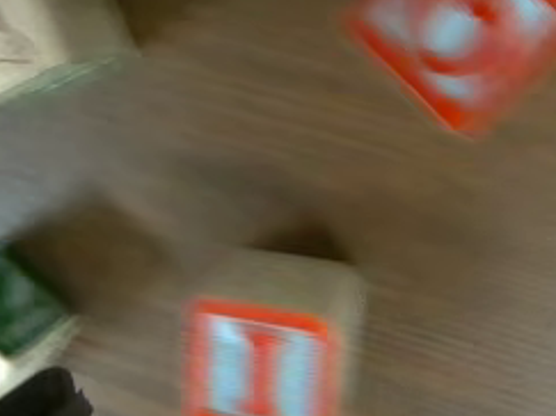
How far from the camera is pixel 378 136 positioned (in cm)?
16.6

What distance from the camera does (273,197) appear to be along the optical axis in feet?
0.580

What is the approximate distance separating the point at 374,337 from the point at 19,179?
98mm

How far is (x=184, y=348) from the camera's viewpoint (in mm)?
194

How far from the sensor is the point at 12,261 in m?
0.201

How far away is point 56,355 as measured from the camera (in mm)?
206

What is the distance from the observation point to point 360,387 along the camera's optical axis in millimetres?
184

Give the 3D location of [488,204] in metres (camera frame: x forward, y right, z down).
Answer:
(0.163, 0.047, -0.001)

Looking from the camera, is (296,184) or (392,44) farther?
(296,184)

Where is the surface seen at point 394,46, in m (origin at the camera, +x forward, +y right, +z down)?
(0.131, 0.021, -0.029)

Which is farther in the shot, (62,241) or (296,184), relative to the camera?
(62,241)

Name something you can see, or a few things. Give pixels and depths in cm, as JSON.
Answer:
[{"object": "red-faced block", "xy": [461, 17], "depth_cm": 12.6}]

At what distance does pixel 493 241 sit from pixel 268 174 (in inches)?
2.11

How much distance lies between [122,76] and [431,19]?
0.270ft

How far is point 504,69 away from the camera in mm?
127

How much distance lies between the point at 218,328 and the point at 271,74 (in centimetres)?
5.8

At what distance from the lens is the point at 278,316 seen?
15.1 cm

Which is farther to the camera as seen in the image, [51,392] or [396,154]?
[396,154]
